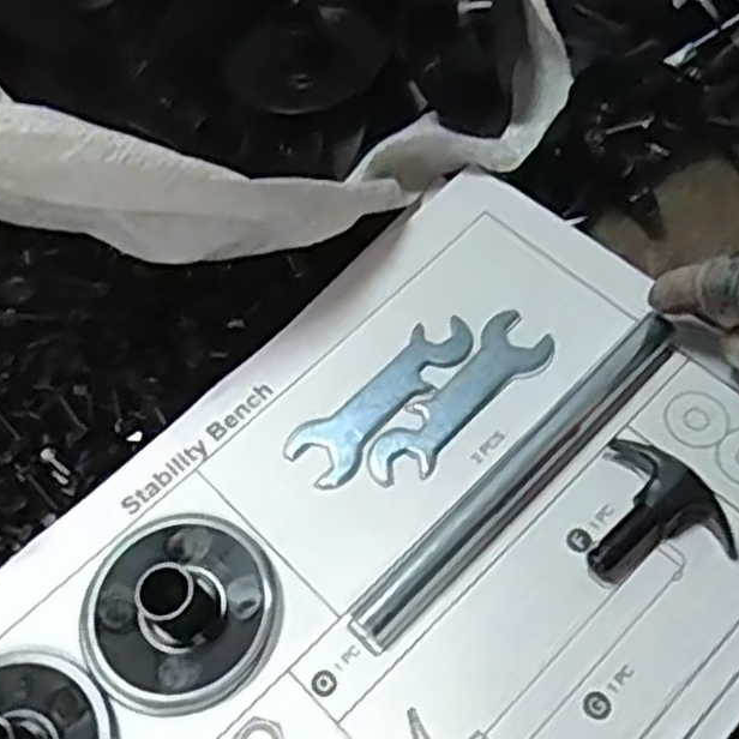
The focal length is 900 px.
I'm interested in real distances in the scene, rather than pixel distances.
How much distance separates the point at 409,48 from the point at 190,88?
102mm

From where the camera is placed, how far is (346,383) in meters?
0.386

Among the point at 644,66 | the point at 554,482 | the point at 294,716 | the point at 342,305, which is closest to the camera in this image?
the point at 294,716

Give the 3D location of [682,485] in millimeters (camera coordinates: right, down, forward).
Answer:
(117, 43, 335)

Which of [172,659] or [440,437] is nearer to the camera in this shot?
[172,659]

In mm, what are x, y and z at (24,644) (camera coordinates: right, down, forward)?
(-129, 103, 336)

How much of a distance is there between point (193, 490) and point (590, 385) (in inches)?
6.69

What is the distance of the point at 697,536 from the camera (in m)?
0.338

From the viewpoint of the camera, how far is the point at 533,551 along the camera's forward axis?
34.4cm

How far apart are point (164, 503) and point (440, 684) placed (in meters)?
0.131

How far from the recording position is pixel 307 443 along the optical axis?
375mm

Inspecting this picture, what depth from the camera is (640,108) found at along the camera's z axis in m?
0.469

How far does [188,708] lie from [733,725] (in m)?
0.192

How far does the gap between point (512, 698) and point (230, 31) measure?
31.4cm

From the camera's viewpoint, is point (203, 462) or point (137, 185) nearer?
point (137, 185)

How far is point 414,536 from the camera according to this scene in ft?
1.153

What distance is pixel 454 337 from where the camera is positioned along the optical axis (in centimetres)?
39.0

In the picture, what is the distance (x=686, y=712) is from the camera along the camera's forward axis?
30.9 centimetres

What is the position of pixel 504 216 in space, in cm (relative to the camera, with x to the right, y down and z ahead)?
(6.2, -7.1, 41.9)

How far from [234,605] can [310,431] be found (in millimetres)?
78

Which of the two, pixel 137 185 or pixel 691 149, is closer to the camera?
pixel 137 185

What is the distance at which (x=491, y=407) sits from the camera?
0.373 meters

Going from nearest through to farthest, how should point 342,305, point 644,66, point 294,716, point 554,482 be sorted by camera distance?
point 294,716 → point 554,482 → point 342,305 → point 644,66
